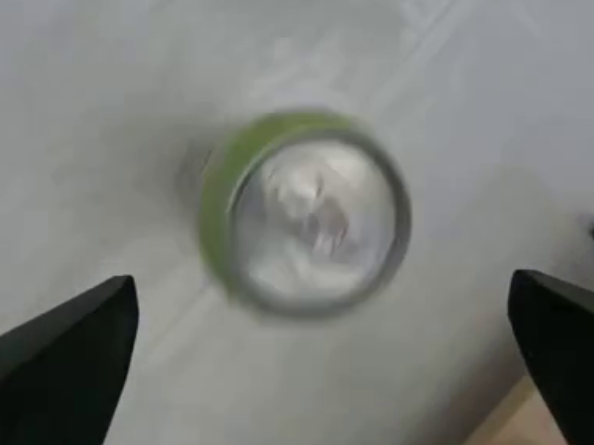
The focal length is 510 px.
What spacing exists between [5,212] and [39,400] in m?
0.187

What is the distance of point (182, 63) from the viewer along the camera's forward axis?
23.9 cm

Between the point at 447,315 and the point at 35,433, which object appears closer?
the point at 35,433

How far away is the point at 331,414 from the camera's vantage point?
0.954 feet

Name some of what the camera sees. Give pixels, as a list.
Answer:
- Sanzo can (306, 212)

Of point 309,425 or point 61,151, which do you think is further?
point 309,425

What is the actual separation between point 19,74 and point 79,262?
89 mm

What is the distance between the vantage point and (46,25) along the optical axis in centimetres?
22.0

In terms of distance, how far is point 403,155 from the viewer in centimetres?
28.0

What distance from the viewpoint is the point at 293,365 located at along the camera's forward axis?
0.917ft

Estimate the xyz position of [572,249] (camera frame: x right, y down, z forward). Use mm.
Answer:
(172, 17, 323)

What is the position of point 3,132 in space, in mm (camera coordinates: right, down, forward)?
(-131, -40, 221)

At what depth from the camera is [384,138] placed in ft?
0.903

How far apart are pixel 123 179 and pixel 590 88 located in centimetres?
27.4

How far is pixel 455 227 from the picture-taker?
0.972ft

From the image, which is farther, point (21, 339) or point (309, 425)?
point (309, 425)

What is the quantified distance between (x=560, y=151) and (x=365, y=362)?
171 mm

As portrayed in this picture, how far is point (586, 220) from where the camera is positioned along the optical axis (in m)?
0.323
